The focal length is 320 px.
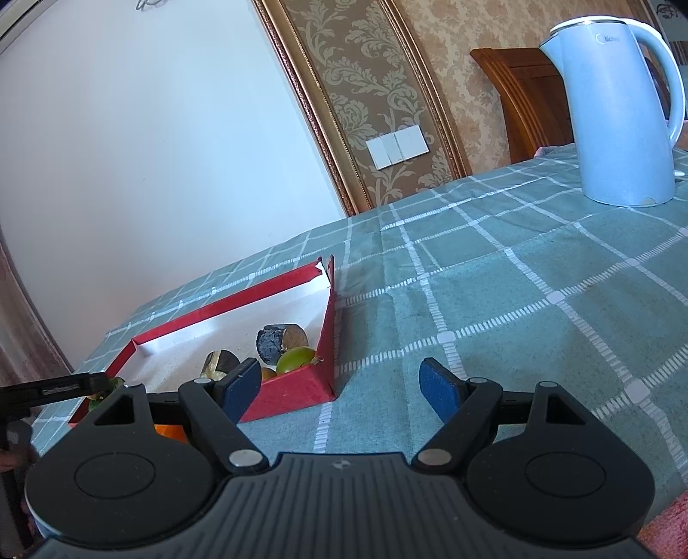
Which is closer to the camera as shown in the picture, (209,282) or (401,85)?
(209,282)

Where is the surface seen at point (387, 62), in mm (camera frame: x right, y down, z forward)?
(137, -656, 770)

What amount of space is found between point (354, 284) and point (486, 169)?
0.885 meters

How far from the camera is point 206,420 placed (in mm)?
69

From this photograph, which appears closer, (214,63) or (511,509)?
(511,509)

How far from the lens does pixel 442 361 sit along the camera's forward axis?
0.200 meters

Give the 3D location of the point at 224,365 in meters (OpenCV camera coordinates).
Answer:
(-0.095, 0.064, 0.246)

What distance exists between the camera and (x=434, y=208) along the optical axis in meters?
0.496

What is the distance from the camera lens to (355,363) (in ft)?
0.777

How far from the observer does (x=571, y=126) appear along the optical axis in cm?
84.8

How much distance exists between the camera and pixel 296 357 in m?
0.217

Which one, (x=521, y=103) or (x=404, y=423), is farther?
(x=521, y=103)

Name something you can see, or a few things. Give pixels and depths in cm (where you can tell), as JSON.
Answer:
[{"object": "pale blue electric kettle", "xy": [619, 108]}, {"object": "wooden headboard", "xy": [520, 99], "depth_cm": 79.9}, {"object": "green fruit", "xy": [296, 359], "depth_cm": 21.6}]

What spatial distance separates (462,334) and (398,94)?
0.840 m

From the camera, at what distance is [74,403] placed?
1.203 feet

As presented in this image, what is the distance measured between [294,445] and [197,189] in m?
0.882

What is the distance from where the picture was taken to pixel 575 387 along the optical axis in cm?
13.3

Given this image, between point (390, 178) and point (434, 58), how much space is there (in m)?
0.472
